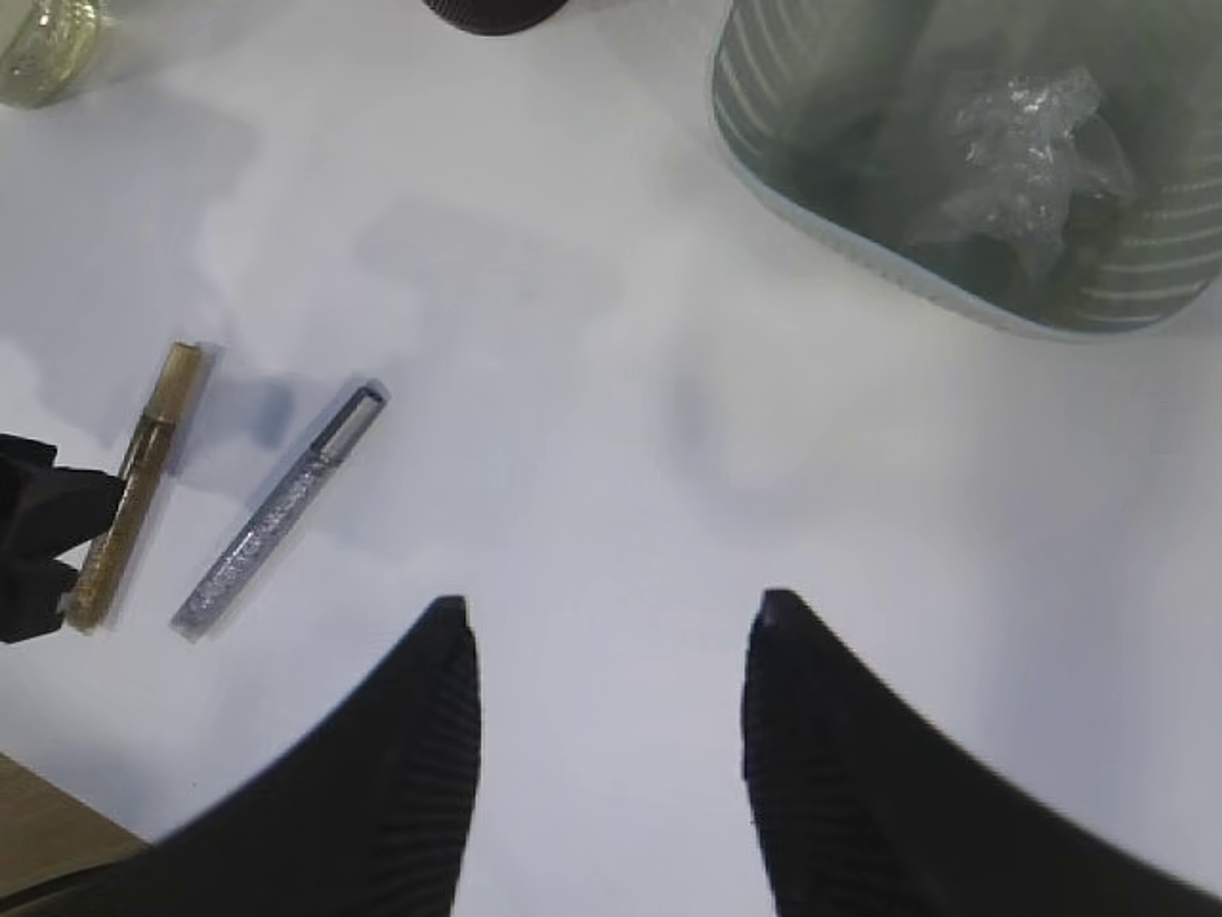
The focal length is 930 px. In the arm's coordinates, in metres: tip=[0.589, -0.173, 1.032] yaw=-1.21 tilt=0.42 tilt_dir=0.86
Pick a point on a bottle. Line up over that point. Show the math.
Bottle: pixel (48, 37)
Going straight down, the gripper lands at: (724, 454)
Offset right in the image ~ -0.278 m
Offset up in the image ~ 0.168 m
Image right, in the arm's axes = (cos(yaw), sin(yaw)) = (cos(-1.21), sin(-1.21)) = (0.353, -0.936)
Image up, in the arm's axes = (-sin(yaw), cos(yaw)) = (0.936, 0.353)
Move = offset right * image right + offset up * image up = -0.278 * (0.353, -0.936) + 0.168 * (0.936, 0.353) = (0.059, 0.320) m
New position = tip + move = (0.589, -0.173) + (0.059, 0.320) = (0.648, 0.147) m
Length of the move = sqrt(0.059**2 + 0.320**2) = 0.325 m
Lined up before moving (within 0.02 m)? 0.325 >= 0.02, so no
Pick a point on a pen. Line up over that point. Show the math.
Pen: pixel (260, 535)
Going straight down, the gripper lands at: (724, 454)
Offset right in the image ~ -0.187 m
Offset up in the image ~ -0.035 m
Image right, in the arm's axes = (cos(yaw), sin(yaw)) = (cos(-1.21), sin(-1.21)) = (0.353, -0.936)
Image up, in the arm's axes = (-sin(yaw), cos(yaw)) = (0.936, 0.353)
Move = offset right * image right + offset up * image up = -0.187 * (0.353, -0.936) + (-0.035) * (0.936, 0.353) = (-0.099, 0.163) m
New position = tip + move = (0.589, -0.173) + (-0.099, 0.163) = (0.490, -0.010) m
Length of the move = sqrt((-0.099)**2 + 0.163**2) = 0.191 m
Lined up before moving (within 0.02 m)? 0.191 >= 0.02, so no
